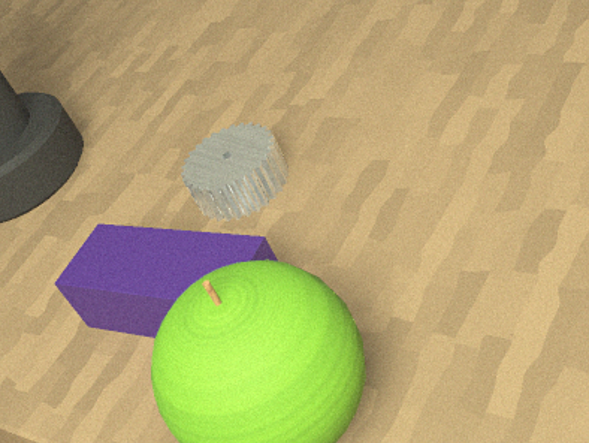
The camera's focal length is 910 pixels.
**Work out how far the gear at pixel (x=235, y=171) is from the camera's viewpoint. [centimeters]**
about 44.7 centimeters

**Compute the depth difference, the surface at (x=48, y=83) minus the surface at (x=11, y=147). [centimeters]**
about 12.6 centimeters

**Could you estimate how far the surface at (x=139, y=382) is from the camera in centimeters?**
about 39.8 centimeters

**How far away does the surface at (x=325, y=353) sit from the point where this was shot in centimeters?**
about 30.1 centimeters

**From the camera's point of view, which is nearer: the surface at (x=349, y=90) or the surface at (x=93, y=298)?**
the surface at (x=93, y=298)

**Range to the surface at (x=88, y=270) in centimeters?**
about 41.4 centimeters

